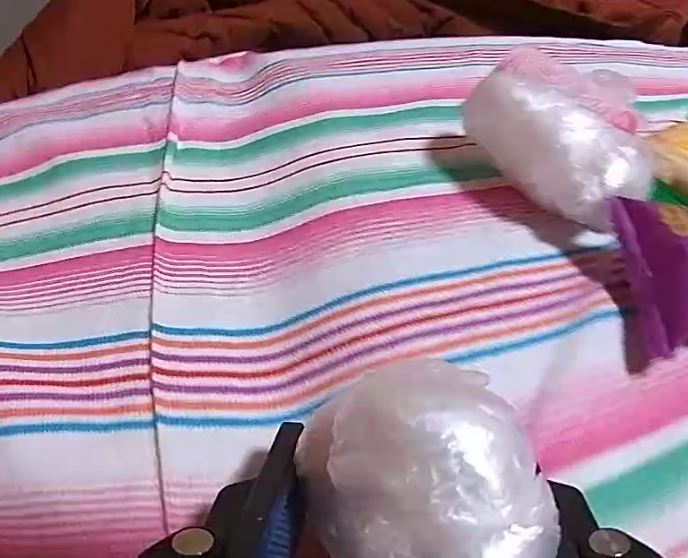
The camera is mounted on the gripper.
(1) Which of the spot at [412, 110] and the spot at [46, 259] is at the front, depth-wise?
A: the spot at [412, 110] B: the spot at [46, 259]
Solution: B
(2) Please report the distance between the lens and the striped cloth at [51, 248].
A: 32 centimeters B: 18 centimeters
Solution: B
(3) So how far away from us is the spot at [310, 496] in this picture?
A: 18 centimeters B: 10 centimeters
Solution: B
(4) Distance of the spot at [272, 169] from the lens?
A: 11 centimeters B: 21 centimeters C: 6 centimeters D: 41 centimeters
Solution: B
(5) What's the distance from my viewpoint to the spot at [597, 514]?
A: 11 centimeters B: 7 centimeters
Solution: A
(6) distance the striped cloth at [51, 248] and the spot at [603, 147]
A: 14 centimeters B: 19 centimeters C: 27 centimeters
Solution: B
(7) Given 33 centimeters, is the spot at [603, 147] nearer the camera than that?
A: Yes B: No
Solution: A
